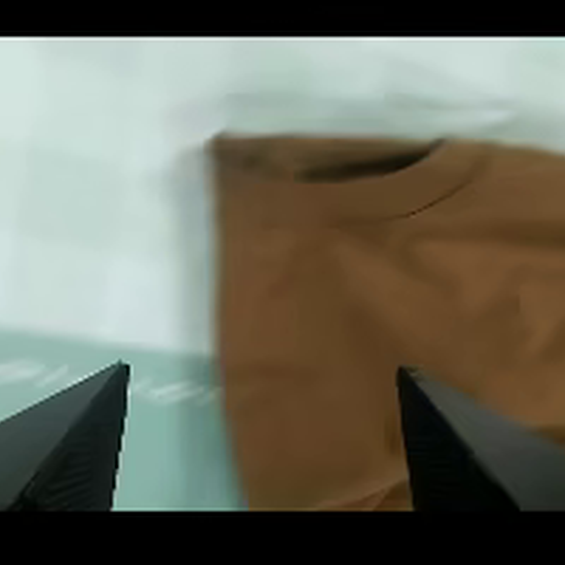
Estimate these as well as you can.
Question: I need to know: is the point at [453, 105] over 6 inches from the camera?
Answer: yes

Question: So how far away from us is the point at [382, 244] in this picture? Roughly is fine.
Answer: about 13 inches

Question: What's the spatial distance between the point at [230, 402] and the point at [453, 105]? Roughly is fine.
Answer: about 8 inches

Question: How far off is the point at [261, 193] from whoever took this picture? Roughly is fine.
Answer: about 12 inches

Question: Camera distance of the point at [179, 484]? Roughly is fine.
Answer: about 12 inches

